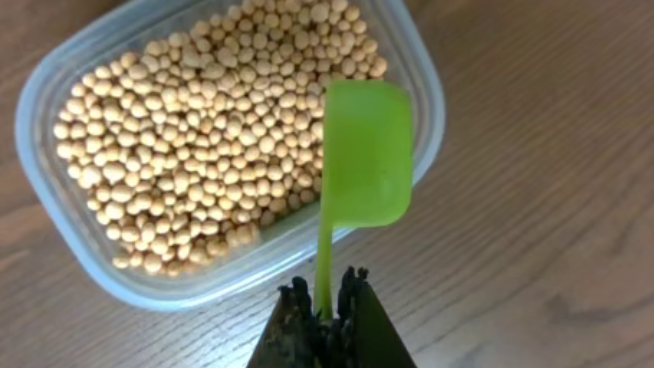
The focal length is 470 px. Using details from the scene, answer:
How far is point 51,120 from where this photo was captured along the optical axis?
0.573 ft

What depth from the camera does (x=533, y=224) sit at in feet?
0.933

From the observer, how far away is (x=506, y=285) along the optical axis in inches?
11.26

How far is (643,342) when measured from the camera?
0.305 metres

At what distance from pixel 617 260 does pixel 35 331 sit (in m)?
0.341

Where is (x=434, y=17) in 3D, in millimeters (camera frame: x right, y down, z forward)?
(61, -94, 261)

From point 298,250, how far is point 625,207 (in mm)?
222

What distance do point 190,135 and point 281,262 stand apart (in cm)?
6.7

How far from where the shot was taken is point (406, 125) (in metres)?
0.113

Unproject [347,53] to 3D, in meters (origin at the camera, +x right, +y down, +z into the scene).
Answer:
(0.009, -0.058, 0.207)

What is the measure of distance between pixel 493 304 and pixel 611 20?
7.24 inches

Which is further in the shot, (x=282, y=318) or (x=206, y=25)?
(x=206, y=25)

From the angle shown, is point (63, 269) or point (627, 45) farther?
point (627, 45)

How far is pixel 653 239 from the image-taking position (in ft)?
0.978

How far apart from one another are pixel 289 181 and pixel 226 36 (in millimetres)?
70

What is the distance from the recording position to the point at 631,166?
0.952ft

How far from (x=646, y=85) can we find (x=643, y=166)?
4.9 centimetres

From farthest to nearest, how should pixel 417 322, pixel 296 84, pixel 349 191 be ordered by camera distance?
pixel 417 322 > pixel 296 84 > pixel 349 191

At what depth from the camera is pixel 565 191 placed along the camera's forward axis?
0.285 meters

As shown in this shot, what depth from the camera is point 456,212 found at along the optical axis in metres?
0.276

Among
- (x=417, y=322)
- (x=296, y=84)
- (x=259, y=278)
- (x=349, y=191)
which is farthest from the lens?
(x=417, y=322)

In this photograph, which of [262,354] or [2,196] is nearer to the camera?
[262,354]

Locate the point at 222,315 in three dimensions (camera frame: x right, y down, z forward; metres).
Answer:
(-0.058, 0.073, 0.261)
